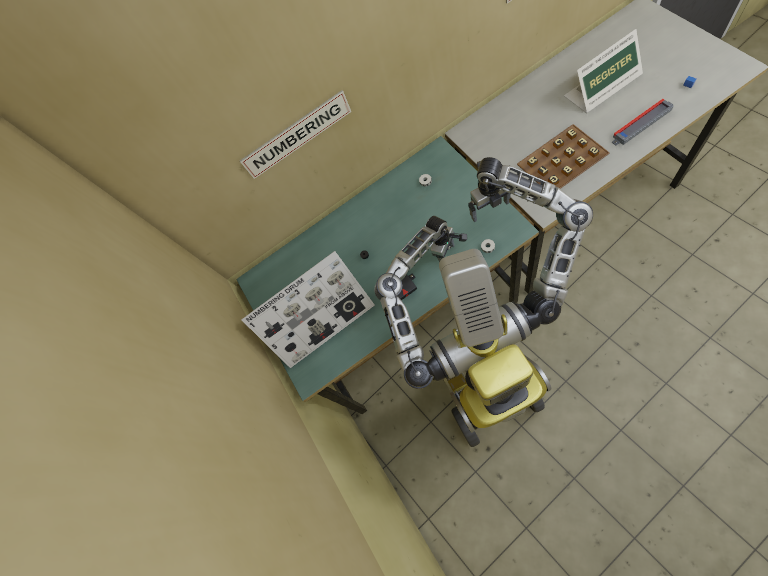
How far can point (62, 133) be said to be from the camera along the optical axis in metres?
1.194

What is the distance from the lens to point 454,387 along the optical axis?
1.820m

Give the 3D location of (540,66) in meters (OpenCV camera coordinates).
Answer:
(0.725, -1.026, 2.076)

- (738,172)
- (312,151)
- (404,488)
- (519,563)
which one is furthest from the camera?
(738,172)

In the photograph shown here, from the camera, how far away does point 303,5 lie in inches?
50.84

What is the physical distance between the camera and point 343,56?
148.7 centimetres

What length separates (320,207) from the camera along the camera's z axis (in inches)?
78.25

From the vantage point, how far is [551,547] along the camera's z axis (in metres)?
2.079

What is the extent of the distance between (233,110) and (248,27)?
252mm

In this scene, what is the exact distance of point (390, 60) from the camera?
160.3 centimetres

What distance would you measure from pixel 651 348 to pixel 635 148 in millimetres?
1064

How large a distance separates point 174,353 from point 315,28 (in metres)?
1.032

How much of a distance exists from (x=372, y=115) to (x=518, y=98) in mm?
739

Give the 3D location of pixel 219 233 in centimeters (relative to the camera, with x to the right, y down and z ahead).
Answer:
(-65.0, -21.5, 177.2)

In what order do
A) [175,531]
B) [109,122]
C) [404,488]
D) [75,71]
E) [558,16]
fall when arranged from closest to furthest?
[175,531]
[75,71]
[109,122]
[558,16]
[404,488]

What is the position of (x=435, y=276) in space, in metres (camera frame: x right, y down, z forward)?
(0.207, -0.046, 1.799)

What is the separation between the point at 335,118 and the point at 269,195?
39.4 centimetres

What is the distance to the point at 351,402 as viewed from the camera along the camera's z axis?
224.5 cm

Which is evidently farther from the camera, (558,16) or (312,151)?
(558,16)

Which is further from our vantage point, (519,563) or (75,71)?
(519,563)

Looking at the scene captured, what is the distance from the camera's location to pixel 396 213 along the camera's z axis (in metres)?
1.954

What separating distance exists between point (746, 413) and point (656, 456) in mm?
461

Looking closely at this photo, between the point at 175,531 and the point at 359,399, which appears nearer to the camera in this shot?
the point at 175,531
